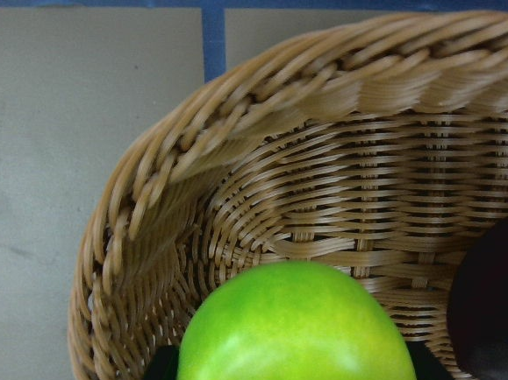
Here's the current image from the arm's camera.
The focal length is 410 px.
Under 100 mm from my fingertips to the bright lime-green apple at pixel (289, 341)? (Y/N) Y.
